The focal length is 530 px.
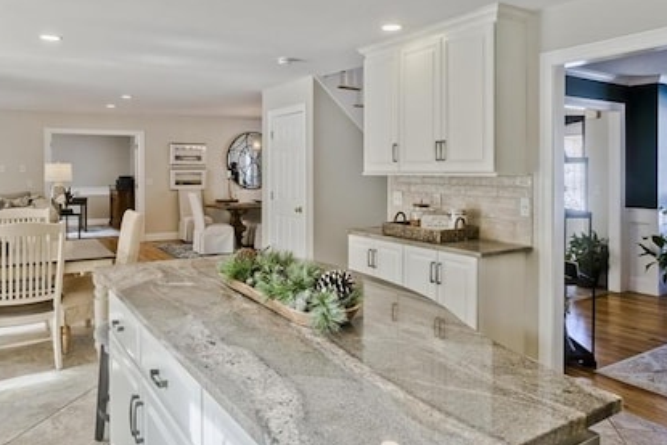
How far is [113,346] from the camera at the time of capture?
224cm

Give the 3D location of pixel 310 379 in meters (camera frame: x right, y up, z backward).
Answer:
(-0.05, -0.35, -1.22)

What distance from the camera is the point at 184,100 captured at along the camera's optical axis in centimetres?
762

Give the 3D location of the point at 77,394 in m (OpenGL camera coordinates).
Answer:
(-1.60, -1.06, -3.33)

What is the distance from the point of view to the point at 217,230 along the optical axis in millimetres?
8436

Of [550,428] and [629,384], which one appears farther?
[629,384]

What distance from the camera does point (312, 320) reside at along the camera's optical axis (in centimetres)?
157

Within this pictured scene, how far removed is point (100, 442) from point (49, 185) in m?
8.07

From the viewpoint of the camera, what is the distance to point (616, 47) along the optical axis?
2935mm

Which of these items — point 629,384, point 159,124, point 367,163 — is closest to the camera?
point 629,384

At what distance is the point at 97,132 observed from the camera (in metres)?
9.39

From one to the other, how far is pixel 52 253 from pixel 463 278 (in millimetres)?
2802

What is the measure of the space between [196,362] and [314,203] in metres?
4.35

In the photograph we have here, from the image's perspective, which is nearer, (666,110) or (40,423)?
(40,423)

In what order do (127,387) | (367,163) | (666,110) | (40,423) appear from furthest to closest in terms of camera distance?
(666,110), (367,163), (40,423), (127,387)

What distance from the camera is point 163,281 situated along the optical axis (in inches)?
86.5

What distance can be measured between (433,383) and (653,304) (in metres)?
5.33

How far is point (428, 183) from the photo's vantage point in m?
4.28

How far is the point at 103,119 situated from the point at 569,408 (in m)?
9.83

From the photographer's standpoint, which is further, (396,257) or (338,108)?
(338,108)

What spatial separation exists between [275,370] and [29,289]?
3066mm

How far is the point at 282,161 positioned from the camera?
6.08 m

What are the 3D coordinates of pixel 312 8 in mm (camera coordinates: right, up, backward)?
(-132, 1352, -3215)
